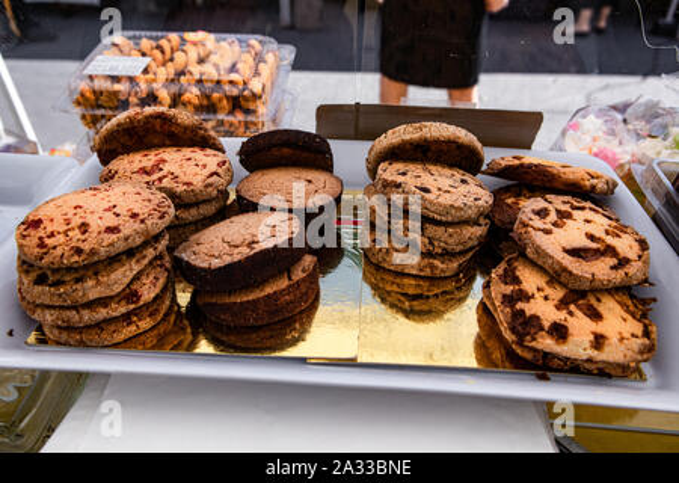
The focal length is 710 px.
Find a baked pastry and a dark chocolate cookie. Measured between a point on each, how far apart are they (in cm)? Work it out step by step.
Baked pastry: pixel (568, 322), depth ≈ 45.2 cm
Dark chocolate cookie: pixel (285, 150), depth ≈ 58.5 cm
Offset in the image plane ≈ 22.8 cm
Depth offset = 58.5 - 45.2 = 13.3 cm
Distance = √(offset in the image plane² + depth offset²) = √(22.8² + 13.3²) = 26.4 cm
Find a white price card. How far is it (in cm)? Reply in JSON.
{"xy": [116, 65], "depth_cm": 66.8}
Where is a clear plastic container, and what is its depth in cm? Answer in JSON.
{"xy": [184, 77], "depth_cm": 65.5}
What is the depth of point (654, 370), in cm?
46.8
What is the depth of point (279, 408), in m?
0.45
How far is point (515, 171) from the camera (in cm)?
55.3
